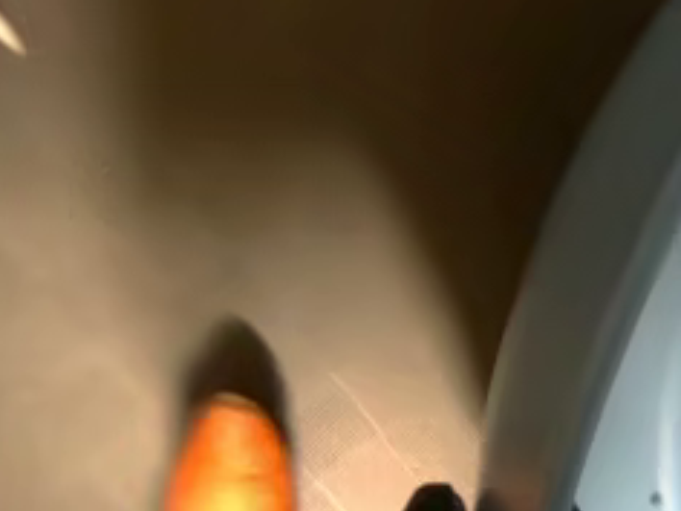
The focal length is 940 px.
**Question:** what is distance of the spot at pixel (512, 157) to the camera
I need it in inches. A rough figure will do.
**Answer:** 6 inches

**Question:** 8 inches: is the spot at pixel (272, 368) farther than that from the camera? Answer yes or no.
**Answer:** no

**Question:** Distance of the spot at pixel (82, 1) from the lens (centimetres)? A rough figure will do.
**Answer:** 14 centimetres

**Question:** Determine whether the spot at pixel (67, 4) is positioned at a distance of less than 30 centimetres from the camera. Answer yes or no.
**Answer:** yes

